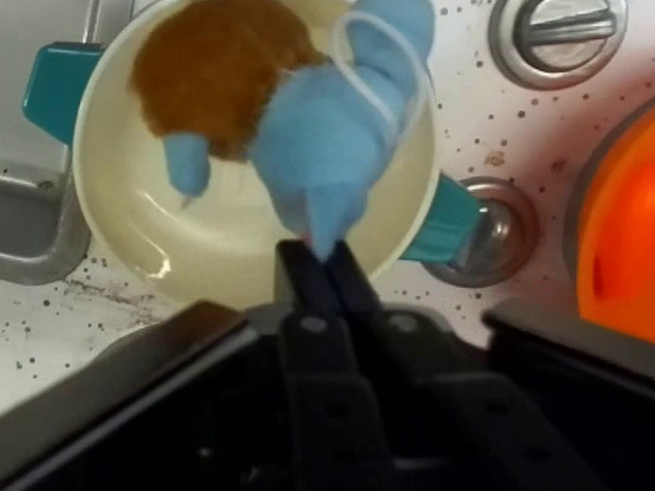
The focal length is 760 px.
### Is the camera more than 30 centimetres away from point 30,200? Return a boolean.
True

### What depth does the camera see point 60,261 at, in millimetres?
330 millimetres.

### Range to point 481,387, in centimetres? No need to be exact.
11 centimetres.

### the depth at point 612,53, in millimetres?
329 millimetres.

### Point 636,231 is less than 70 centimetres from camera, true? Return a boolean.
True

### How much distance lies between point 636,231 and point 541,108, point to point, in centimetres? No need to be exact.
7 centimetres.

